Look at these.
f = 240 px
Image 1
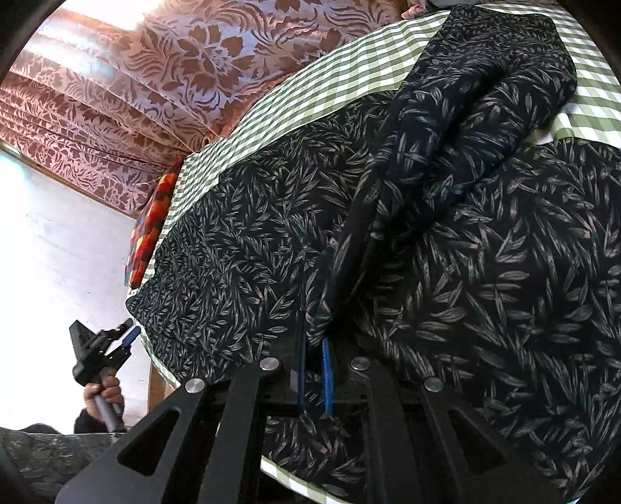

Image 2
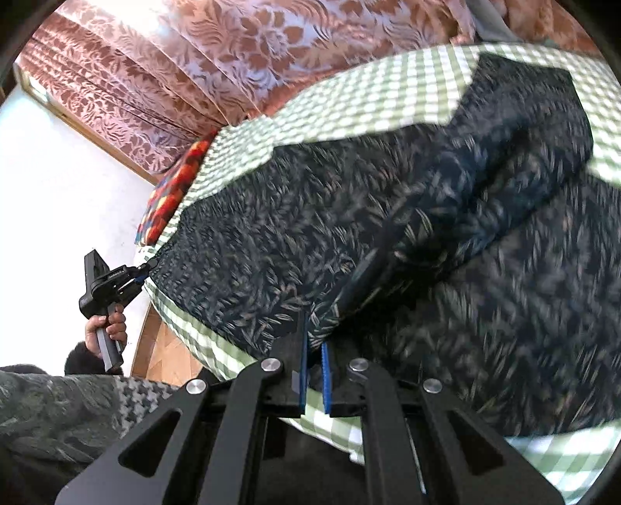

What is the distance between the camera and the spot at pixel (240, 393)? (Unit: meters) 0.063 m.
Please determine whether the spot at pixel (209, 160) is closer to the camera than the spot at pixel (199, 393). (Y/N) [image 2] N.
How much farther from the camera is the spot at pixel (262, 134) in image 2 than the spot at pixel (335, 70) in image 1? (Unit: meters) 0.197 m.
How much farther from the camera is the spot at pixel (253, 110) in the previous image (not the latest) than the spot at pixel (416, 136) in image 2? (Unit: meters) 0.227 m.
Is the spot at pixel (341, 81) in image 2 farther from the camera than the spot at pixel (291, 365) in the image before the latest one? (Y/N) Y.
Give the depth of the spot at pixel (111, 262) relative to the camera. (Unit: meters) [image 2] 1.482 m.
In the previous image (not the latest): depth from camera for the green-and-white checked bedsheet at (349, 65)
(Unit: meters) 0.250 m.
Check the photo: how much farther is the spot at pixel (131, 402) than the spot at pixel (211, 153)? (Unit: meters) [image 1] 0.869 m.
